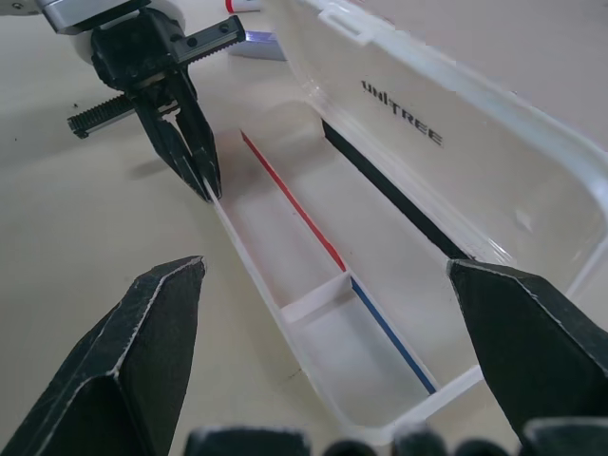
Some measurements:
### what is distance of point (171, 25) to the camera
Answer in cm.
21.0 cm

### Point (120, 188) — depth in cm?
25.4 cm

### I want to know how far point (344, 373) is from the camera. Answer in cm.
16.6 cm

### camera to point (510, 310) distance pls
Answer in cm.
7.5 cm

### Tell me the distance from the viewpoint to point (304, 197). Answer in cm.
23.1 cm

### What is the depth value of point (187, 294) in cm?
8.7 cm

